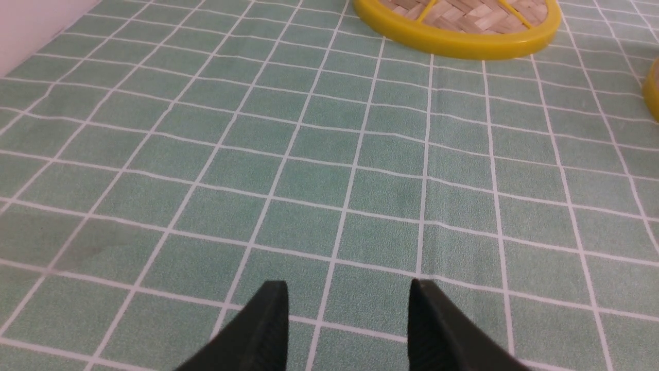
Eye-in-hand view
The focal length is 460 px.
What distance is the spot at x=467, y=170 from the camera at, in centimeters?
The spot at x=467, y=170 sits about 33 cm away.
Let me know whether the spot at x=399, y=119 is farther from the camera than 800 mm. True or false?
false
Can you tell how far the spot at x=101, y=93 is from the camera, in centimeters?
About 36 cm from the camera.
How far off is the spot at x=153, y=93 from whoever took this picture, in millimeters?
362 mm or so.
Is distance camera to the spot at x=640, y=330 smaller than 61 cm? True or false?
true
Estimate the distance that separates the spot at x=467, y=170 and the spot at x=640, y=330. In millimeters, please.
Straight line: 137 mm.
